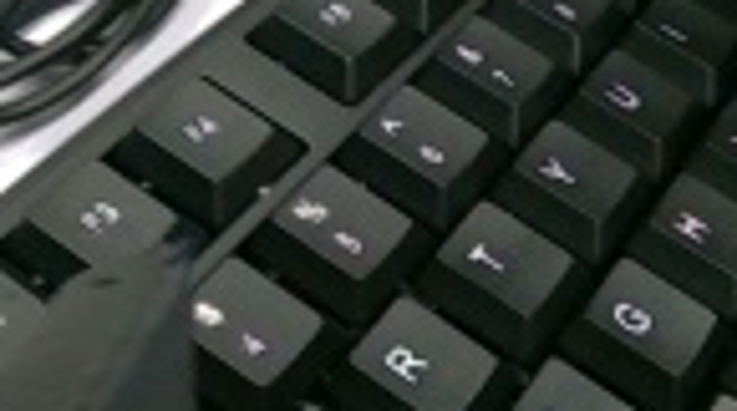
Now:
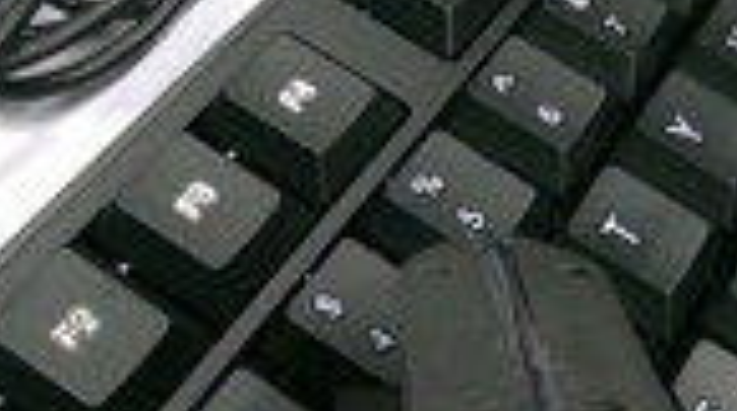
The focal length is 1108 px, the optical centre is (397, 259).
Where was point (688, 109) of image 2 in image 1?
[562, 153]
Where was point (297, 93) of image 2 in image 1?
[200, 128]
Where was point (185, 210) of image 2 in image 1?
[89, 227]
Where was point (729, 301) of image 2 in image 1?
[585, 326]
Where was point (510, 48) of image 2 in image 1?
[404, 95]
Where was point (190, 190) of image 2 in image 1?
[95, 209]
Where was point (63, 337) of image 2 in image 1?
out of view
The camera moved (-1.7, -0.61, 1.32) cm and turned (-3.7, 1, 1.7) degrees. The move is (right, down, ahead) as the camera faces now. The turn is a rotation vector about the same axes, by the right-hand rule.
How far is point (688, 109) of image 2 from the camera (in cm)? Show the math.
Same point in image 1: (562, 153)
Lens distortion: small
With the camera's turn undone = (562, 153) rotated by (3.7, -1, -1.7) degrees = (539, 76)
Disparity in x = 539 - 688 = -149 px
Pixels from centre = 539 - 397 = 142 px
Depth = (focal length * move right - pixels from centre * move ahead) / disparity = (1108 * (-1.7) - 142 * 1.32) / (-149) = (-1883.6 - 187.44) / (-149) = -2071.04 / (-149) = 13.9 cm
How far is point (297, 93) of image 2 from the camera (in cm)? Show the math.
Same point in image 1: (200, 128)
Lens distortion: small
With the camera's turn undone = (200, 128) rotated by (3.7, -1, -1.7) degrees = (173, 61)
Disparity in x = 173 - 297 = -124 px
Pixels from centre = 173 - 397 = -224 px
Depth = (focal length * move right - pixels from centre * move ahead) / disparity = (1108 * (-1.7) - (-224) * 1.32) / (-124) = (-1883.6 - (-295.68)) / (-124) = -1587.92 / (-124) = 12.8 cm
